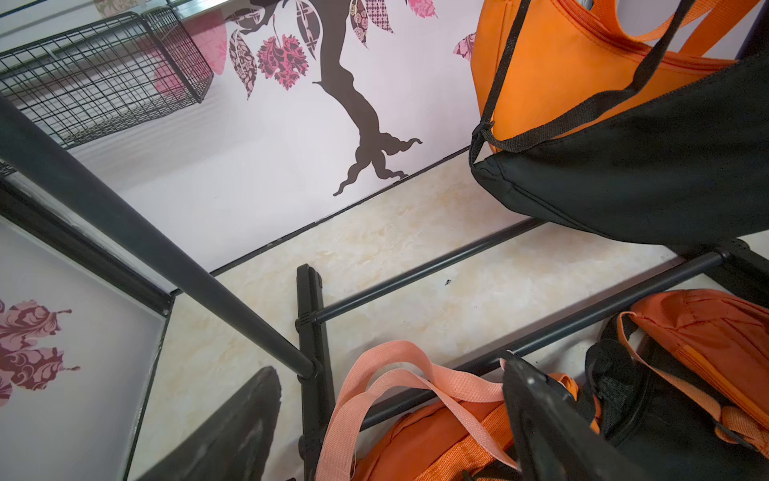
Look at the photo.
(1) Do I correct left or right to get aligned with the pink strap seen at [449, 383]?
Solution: right
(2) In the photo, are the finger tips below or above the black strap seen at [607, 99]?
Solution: Below
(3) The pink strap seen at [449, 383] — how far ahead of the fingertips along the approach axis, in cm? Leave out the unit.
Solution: 11.5
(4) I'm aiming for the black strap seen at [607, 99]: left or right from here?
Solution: right
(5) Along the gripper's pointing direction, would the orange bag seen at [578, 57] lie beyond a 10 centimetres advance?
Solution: Yes
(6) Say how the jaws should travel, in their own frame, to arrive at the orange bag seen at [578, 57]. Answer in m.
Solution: right: 0.186, up: 0.111, forward: 0.241
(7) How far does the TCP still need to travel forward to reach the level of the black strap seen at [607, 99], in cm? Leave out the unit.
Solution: 20.8
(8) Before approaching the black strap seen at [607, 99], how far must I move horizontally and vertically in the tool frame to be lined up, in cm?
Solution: right: 20.2, up: 7.8
